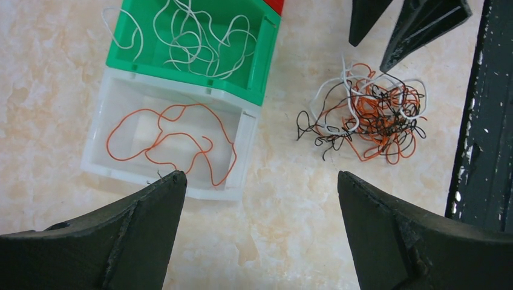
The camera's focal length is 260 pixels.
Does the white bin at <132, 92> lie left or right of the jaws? Left
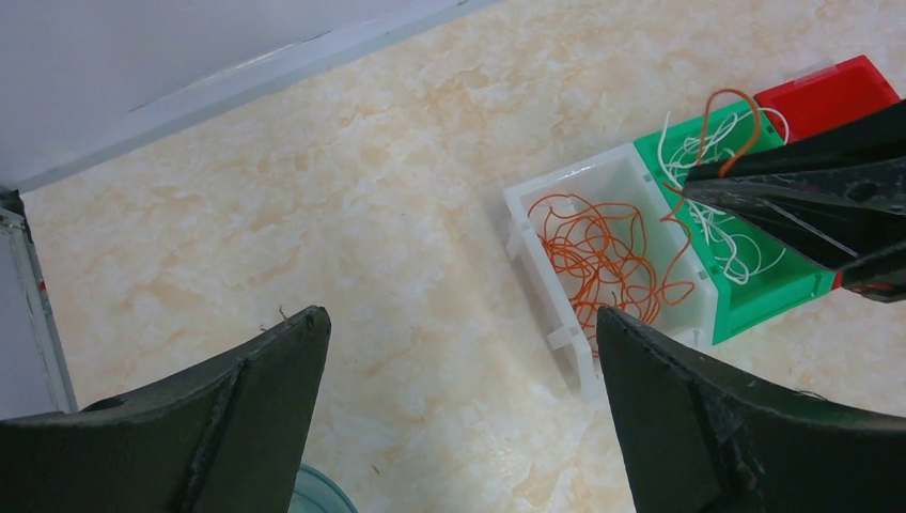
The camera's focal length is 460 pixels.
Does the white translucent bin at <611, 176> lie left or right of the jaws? Right
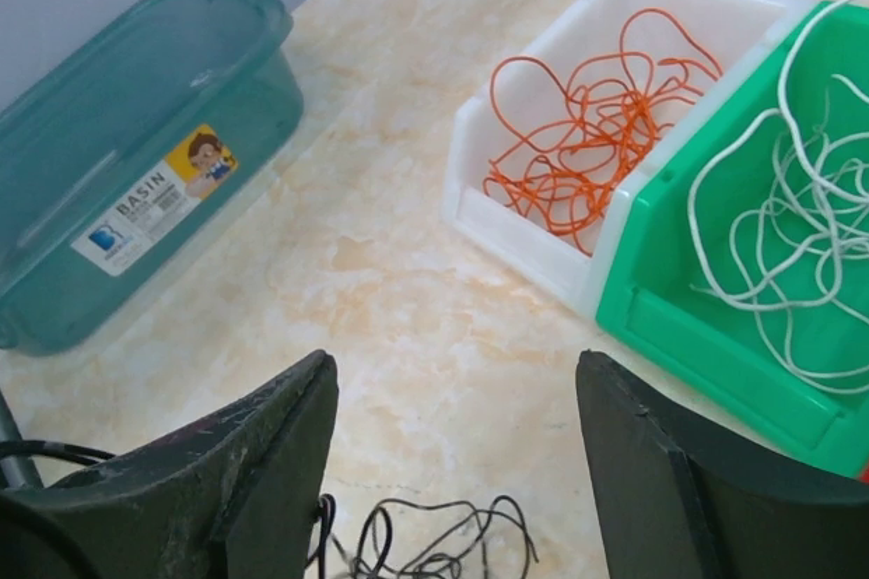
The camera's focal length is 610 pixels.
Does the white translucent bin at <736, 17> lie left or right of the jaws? Right
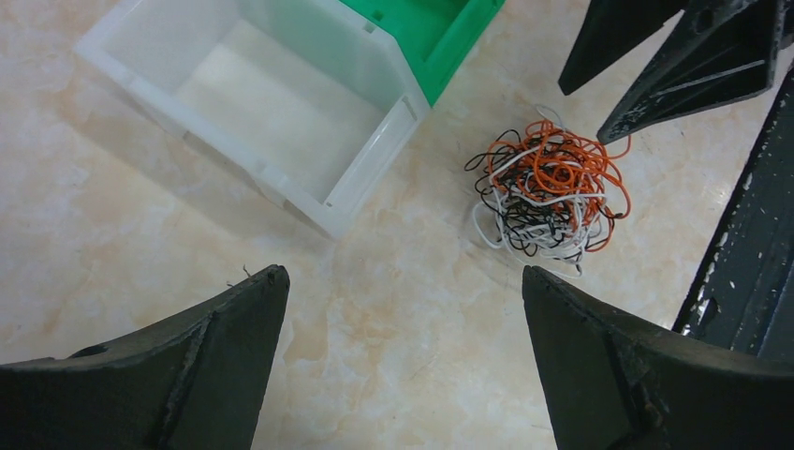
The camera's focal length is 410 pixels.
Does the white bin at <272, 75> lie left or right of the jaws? Left
